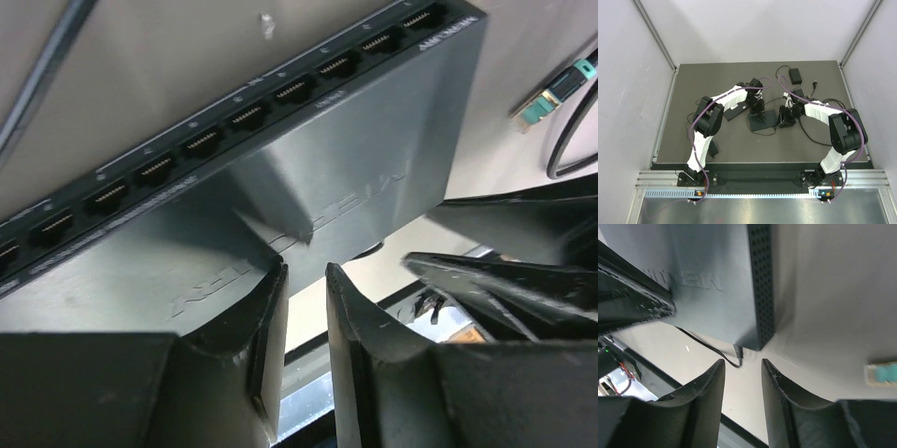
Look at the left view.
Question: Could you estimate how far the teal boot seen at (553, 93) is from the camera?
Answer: 19.5 centimeters

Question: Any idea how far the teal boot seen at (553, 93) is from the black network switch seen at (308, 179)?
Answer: 16.7 centimeters

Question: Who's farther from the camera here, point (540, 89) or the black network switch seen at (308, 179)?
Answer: Point (540, 89)

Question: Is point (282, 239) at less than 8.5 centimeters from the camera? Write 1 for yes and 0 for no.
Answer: 0

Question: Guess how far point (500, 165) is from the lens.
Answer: 25.5 centimeters

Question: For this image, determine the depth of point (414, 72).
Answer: 10.0 centimeters

